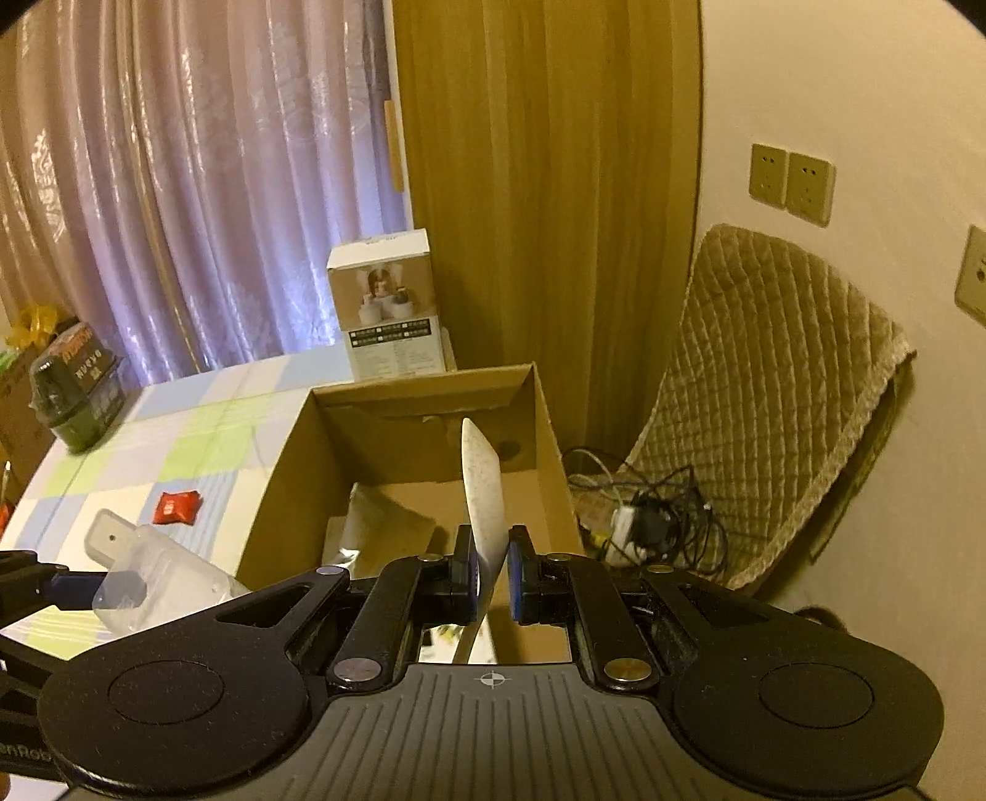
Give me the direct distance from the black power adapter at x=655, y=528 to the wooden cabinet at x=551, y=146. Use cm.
65.4 centimeters
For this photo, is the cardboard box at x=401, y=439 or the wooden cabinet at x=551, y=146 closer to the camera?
the cardboard box
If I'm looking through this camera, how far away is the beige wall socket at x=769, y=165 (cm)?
51.0 centimeters
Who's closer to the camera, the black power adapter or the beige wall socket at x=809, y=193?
the beige wall socket
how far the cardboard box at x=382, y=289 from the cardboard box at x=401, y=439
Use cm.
22.0 centimeters
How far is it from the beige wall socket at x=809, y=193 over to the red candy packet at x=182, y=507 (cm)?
89.1 centimeters
